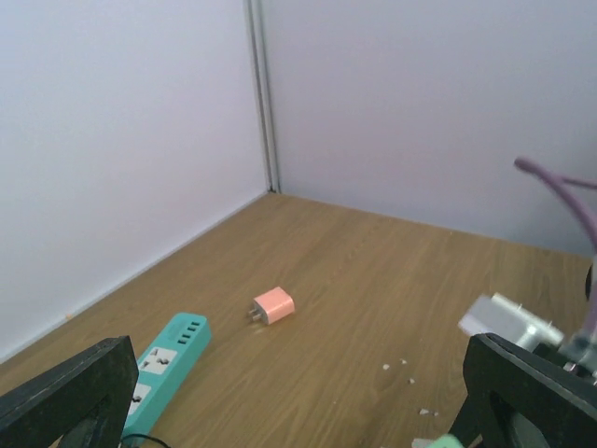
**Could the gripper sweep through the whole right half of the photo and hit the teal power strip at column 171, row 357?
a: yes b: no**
b

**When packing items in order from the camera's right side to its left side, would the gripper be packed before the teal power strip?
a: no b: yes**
b

